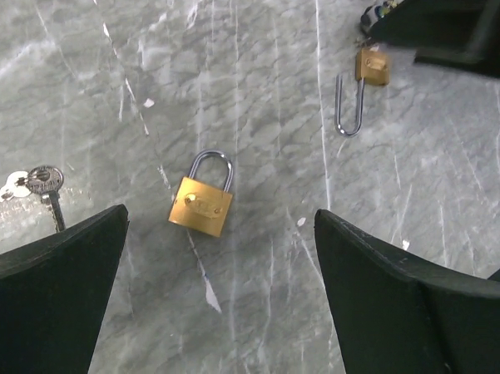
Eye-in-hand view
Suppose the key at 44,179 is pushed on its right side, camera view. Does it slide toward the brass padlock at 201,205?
no
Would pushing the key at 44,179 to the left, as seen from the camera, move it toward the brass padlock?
no
